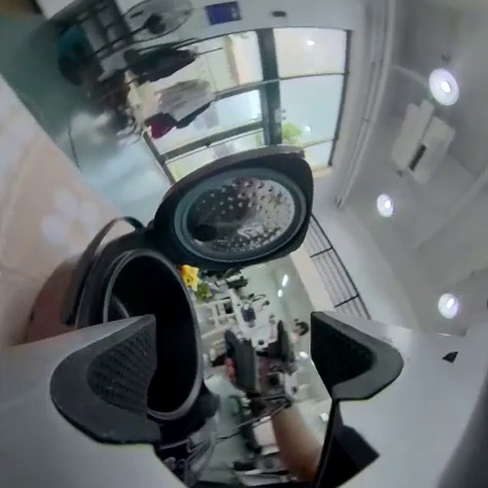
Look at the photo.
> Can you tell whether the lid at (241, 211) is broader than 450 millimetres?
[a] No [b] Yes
[a] No
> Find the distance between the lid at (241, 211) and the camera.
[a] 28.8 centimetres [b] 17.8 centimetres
[a] 28.8 centimetres
